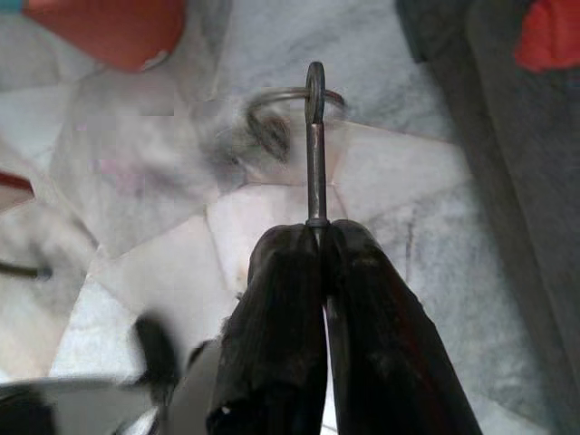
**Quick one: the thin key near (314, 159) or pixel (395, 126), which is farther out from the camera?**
pixel (395, 126)

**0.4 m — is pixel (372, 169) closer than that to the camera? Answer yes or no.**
no

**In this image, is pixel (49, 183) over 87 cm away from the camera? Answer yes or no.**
no

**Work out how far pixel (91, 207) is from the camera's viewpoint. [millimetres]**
676 mm

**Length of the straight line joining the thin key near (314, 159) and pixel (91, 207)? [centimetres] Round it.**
68 cm

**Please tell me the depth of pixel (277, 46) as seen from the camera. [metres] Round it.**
0.68 m

